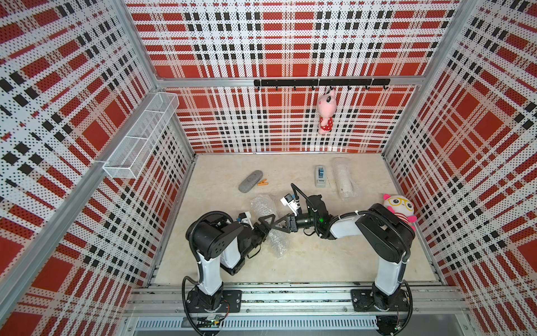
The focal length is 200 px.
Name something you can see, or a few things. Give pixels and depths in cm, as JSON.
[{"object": "grey tape dispenser", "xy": [320, 171], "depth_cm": 108.1}, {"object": "aluminium base rail", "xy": [164, 310], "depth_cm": 73.3}, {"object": "pink hanging plush toy", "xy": [325, 107], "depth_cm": 92.4}]
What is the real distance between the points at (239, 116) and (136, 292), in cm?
87.9
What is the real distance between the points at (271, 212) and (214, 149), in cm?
61.8
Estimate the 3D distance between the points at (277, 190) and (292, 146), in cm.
34.1
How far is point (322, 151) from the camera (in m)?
1.292
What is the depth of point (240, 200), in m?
1.031
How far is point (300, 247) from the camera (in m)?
0.887
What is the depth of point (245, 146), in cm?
126.5
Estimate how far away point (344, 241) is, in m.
0.894
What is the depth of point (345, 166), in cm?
109.1
